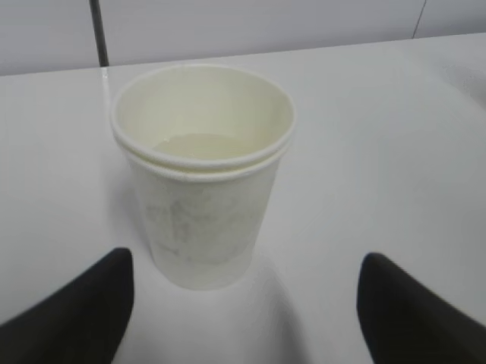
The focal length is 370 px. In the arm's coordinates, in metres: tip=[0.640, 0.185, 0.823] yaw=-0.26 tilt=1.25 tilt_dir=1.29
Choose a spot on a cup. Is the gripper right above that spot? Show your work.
Cup: at (203, 183)
Where the gripper would land: (240, 345)
Offset right in the picture ≈ -0.016 m
Offset up in the picture ≈ 0.015 m
Picture right, in the arm's axes = (cos(yaw), sin(yaw)) = (cos(-0.26), sin(-0.26)) = (0.966, -0.257)
Picture up, in the arm's axes = (-sin(yaw), cos(yaw)) = (0.257, 0.966)
Move = offset right * picture right + offset up * picture up = -0.016 * (0.966, -0.257) + 0.015 * (0.257, 0.966) = (-0.012, 0.019) m
Goal = tip + move = (0.640, 0.185) + (-0.012, 0.019) = (0.628, 0.204) m
Length of the move = sqrt((-0.012)^2 + 0.019^2) = 0.022 m
Lined up (within 0.02 m)? 0.022 >= 0.02, so no
